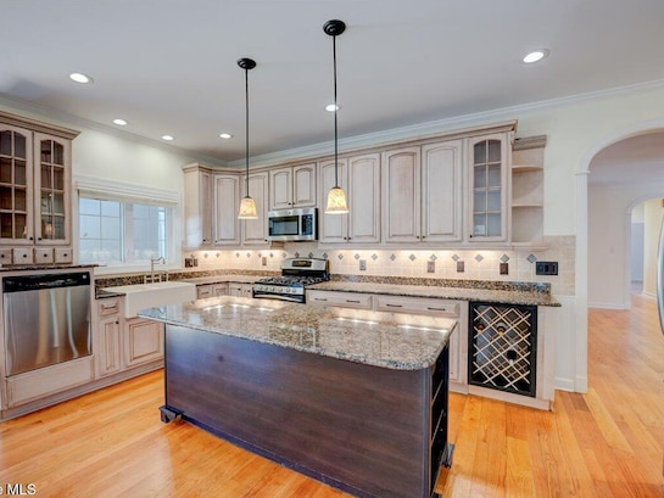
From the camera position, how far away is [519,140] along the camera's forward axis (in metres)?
3.38

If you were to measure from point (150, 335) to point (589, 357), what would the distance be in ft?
17.2

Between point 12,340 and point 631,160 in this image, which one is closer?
point 12,340

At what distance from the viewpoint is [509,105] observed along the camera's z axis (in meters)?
3.36

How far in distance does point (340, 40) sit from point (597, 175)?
6.48m

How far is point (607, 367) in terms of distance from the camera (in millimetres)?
3971

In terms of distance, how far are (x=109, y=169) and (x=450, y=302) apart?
12.9 ft

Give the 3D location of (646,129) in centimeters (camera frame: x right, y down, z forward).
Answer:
(269, -103, 306)

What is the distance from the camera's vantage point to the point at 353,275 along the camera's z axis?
14.0 feet

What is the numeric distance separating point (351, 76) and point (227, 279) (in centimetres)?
310

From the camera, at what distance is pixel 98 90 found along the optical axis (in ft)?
9.25

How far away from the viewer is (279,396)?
201 centimetres

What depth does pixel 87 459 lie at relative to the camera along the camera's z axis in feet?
6.97

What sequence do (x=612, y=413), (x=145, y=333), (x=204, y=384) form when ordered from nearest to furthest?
(x=204, y=384), (x=612, y=413), (x=145, y=333)

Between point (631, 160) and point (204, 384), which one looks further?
point (631, 160)

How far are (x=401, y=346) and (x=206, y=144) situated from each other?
3896 mm

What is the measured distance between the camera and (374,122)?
374 centimetres

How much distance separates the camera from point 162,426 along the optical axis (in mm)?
2527

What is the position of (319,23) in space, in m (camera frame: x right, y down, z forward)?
(-0.08, -1.37, 2.06)

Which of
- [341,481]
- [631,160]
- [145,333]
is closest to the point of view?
[341,481]

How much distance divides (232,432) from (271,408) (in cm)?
45

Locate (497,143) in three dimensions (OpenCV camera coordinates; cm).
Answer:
(154, -99, 326)

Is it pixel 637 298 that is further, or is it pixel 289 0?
pixel 637 298
